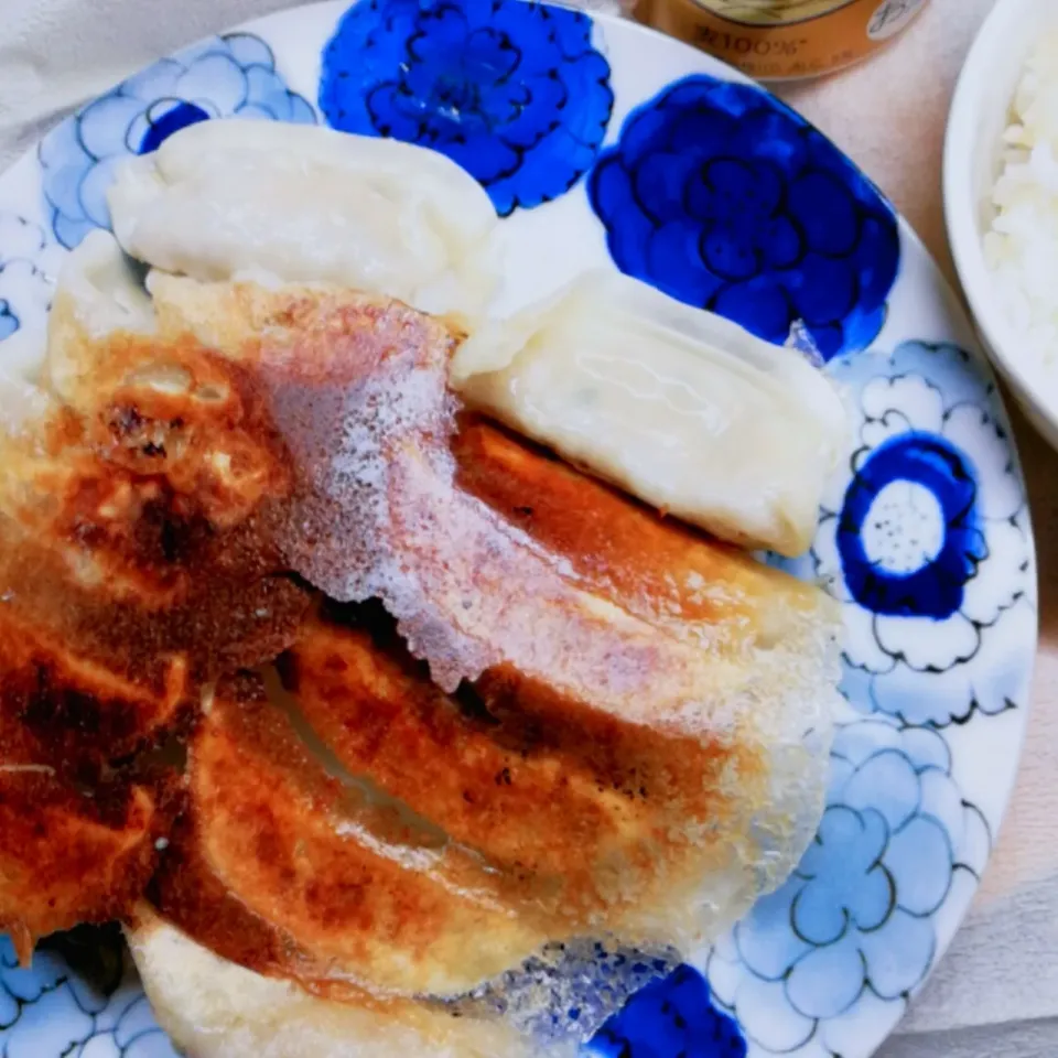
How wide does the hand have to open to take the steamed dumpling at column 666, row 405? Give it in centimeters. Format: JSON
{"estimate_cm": 4.1}
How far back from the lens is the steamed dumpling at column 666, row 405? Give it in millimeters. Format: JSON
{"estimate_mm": 402}
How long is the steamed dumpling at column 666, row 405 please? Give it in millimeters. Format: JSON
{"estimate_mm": 80}
